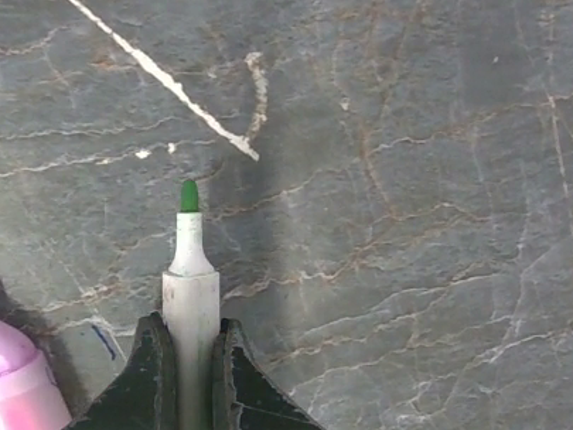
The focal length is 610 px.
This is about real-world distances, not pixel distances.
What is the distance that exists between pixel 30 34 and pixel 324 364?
0.363 feet

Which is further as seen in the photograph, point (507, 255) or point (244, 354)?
point (507, 255)

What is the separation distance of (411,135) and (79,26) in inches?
3.30

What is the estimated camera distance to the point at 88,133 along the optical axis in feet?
0.474

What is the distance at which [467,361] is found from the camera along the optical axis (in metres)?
0.171

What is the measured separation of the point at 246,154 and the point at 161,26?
36 millimetres

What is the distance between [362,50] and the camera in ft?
0.502

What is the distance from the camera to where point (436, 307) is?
167 mm

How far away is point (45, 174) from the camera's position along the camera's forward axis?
0.472 feet

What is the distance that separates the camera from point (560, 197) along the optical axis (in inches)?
6.62

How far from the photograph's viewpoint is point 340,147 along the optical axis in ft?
0.511

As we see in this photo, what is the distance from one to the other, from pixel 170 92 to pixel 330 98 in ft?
0.127

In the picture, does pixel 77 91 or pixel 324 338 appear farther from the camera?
pixel 324 338

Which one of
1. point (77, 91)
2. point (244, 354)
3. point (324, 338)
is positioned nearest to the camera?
point (244, 354)

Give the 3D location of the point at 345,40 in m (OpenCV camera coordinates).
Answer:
(0.013, -0.041, 0.152)

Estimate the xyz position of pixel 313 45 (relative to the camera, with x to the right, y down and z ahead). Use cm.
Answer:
(0.6, -4.0, 15.1)

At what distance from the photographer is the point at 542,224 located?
169mm

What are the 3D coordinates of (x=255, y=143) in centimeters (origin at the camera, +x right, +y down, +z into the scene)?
(-0.8, -1.7, 15.2)

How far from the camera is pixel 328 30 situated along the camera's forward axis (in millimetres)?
151

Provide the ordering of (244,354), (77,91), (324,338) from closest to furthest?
(244,354)
(77,91)
(324,338)

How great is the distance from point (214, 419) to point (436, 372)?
0.102m

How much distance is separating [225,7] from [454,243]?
0.083 m
